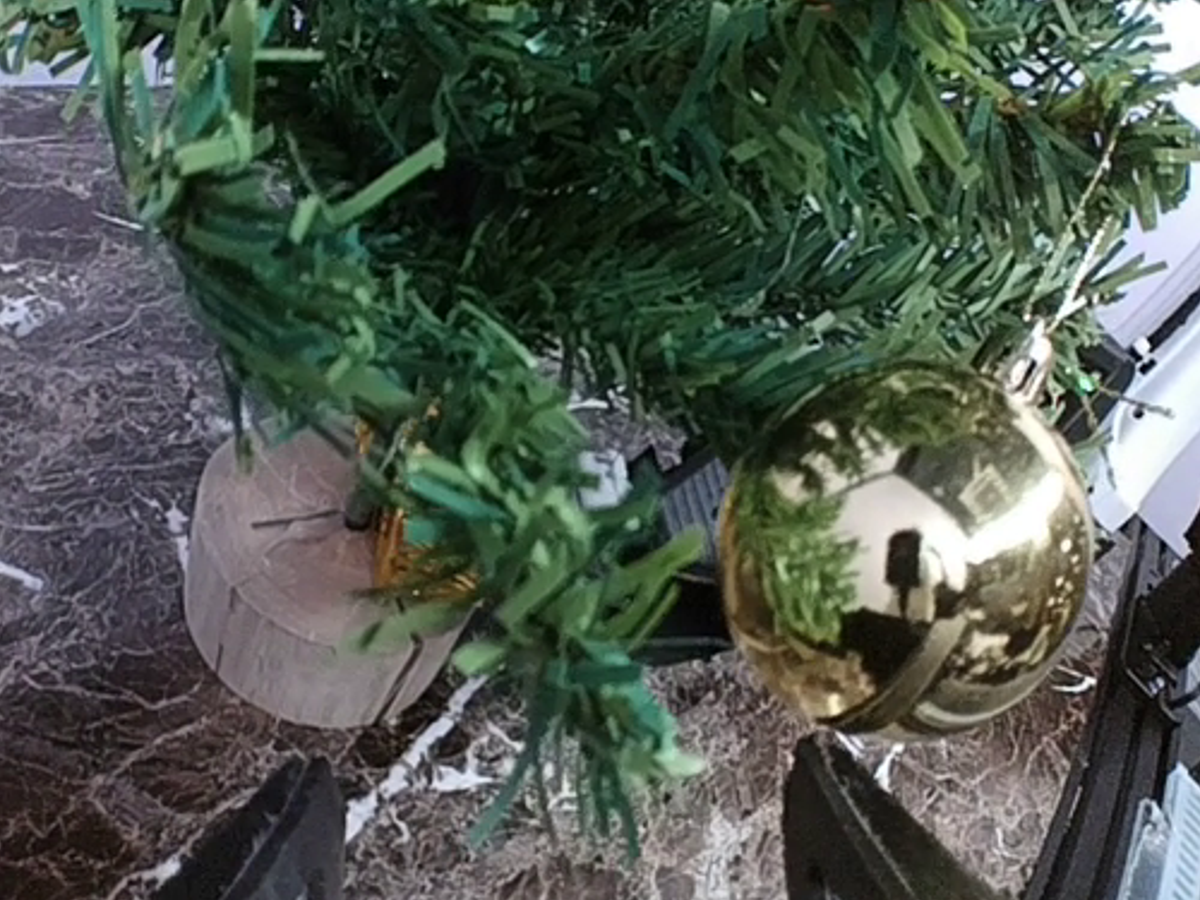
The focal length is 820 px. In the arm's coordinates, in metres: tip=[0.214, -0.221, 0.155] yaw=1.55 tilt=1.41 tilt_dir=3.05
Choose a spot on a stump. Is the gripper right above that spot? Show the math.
Stump: at (291, 598)
Where the gripper would land: below the image
Offset right in the image ≈ -0.037 m
Offset up in the image ≈ 0.093 m
Image right, in the arm's axes = (cos(yaw), sin(yaw)) = (cos(1.55), sin(1.55)) = (0.021, 1.000)
Image up, in the arm's axes = (-sin(yaw), cos(yaw)) = (-1.000, 0.021)
Move = offset right * image right + offset up * image up = -0.037 * (0.021, 1.000) + 0.093 * (-1.000, 0.021) = (-0.094, -0.035) m
Goal = tip + move = (0.214, -0.221) + (-0.094, -0.035) = (0.120, -0.256) m
Length of the move = sqrt((-0.094)^2 + (-0.035)^2) = 0.100 m
Lined up (within 0.02 m)? 0.100 >= 0.02, so no
